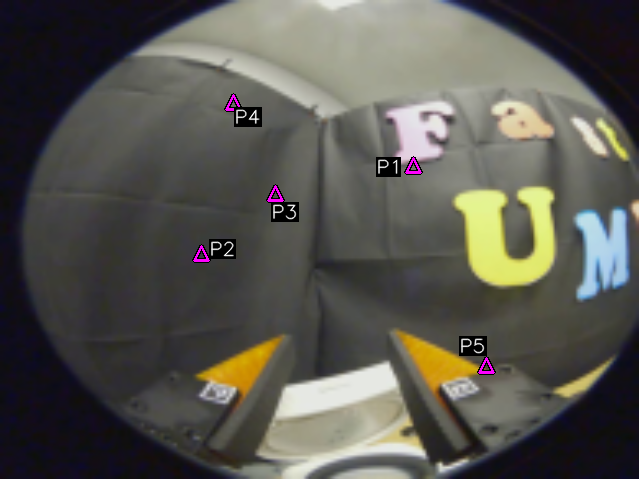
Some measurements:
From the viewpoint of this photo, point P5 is 38 cm away.
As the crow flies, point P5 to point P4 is 138 cm.
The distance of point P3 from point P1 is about 52 cm.
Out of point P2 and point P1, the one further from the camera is point P1.
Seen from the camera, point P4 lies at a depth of 63 cm.
